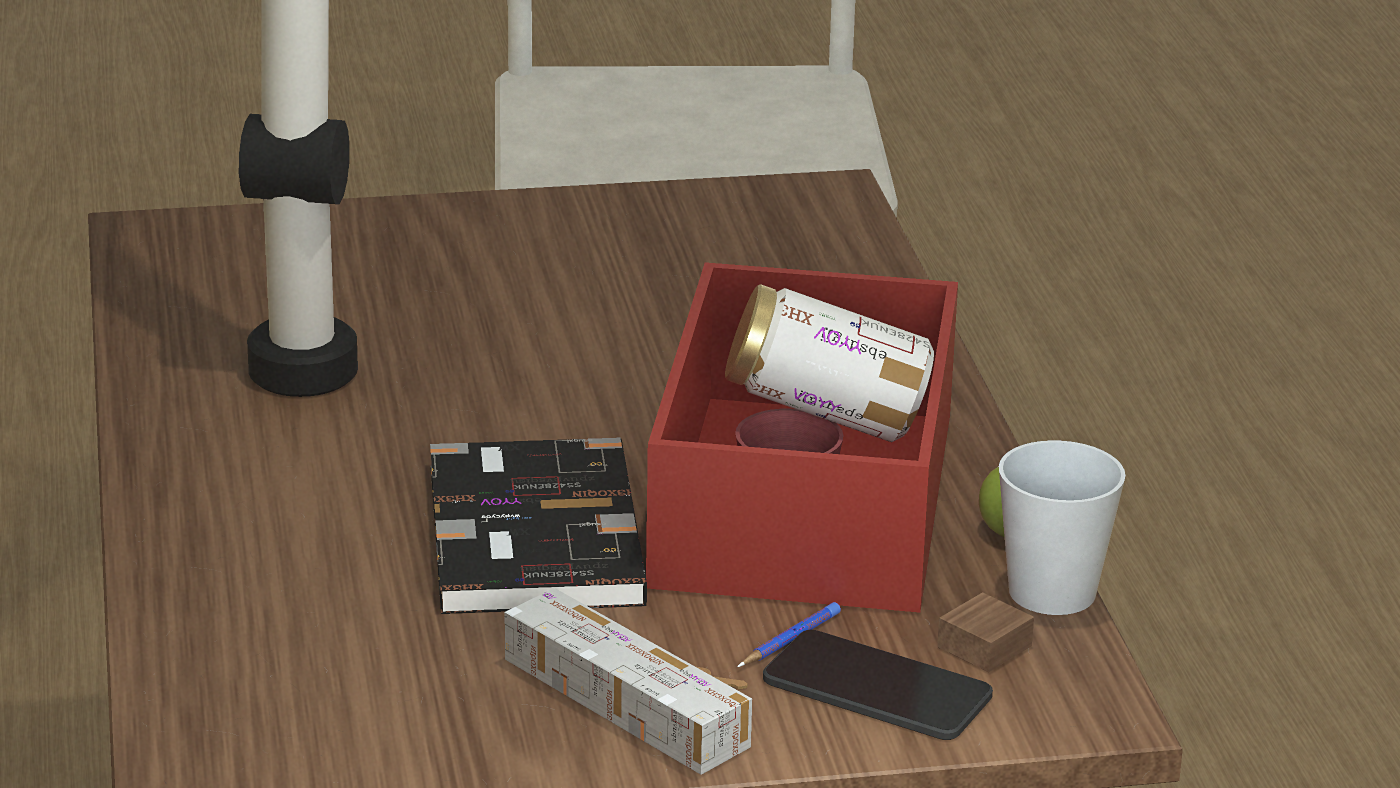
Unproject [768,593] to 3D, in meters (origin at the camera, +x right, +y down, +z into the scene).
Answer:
(0.050, 0.144, 2.429)

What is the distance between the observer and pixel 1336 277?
4.57m

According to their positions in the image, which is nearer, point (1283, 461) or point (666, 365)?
point (666, 365)

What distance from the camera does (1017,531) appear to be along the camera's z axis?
239.4 cm

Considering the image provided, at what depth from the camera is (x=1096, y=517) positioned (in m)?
2.38

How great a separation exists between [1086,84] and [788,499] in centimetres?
286.6

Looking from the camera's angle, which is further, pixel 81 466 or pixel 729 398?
pixel 81 466

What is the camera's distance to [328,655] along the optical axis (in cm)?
235.3

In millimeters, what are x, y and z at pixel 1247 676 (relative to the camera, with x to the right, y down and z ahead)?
(600, 310, 3681)

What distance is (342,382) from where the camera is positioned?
2.70 m

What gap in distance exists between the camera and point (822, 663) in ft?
7.68

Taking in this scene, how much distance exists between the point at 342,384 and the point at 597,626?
470mm

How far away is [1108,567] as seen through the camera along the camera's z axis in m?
3.88

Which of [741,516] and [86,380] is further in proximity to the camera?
[86,380]

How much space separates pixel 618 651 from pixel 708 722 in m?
0.10

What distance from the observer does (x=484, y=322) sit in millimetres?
2812

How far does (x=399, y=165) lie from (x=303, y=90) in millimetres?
2248
